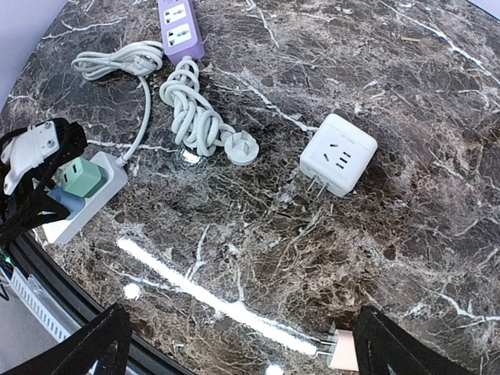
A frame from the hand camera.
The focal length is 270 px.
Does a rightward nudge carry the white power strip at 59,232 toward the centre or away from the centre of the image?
Toward the centre

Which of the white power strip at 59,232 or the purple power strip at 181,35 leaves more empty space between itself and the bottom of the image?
The purple power strip

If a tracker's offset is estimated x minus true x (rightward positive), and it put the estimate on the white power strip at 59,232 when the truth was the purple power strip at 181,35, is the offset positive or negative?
Negative

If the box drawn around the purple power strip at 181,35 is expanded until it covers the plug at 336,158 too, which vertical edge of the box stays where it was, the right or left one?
Left

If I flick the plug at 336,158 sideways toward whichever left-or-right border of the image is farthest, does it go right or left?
Left

